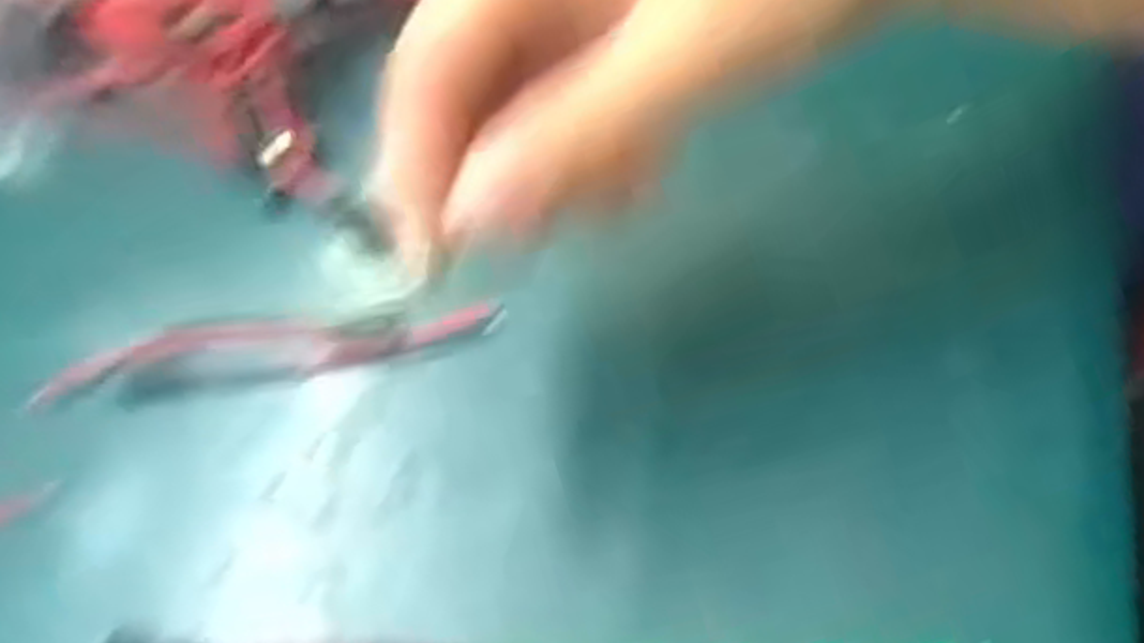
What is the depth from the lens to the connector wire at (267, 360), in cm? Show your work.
Opposite edges: (58, 375), (497, 321)
Actual span parallel to the image plane ≈ 11.9 cm
Span in the image = √((497 - 58)² + (375 - 321)²) = 442 px
Focal length ≈ 1290 px
Depth = focal length × actual span / span in the image = 1290 × 11.9 / 442 = 34.7 cm
